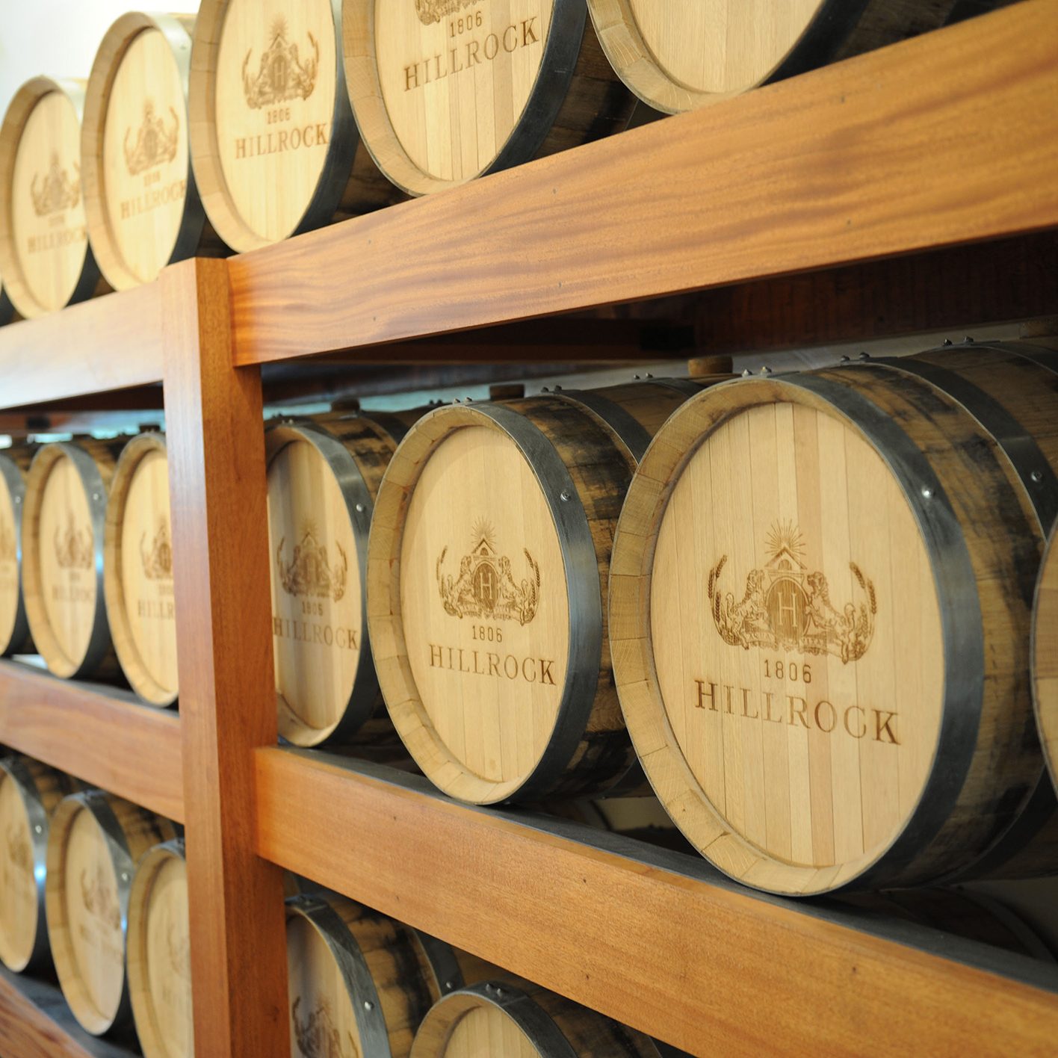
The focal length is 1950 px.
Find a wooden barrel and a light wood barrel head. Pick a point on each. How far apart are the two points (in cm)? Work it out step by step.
Wooden barrel: pixel (506, 587), depth ≈ 231.4 cm
Light wood barrel head: pixel (780, 633), depth ≈ 194.2 cm
Gap across the image ≈ 27.8 cm
Depth gap = 231.4 − 194.2 = 37.2 cm
Total distance = √(gap across the image² + depth gap²) = √(27.8² + 37.2²) = 46.4 cm
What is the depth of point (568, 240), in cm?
203.3
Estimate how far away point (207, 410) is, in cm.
269.5
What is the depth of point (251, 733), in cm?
274.0
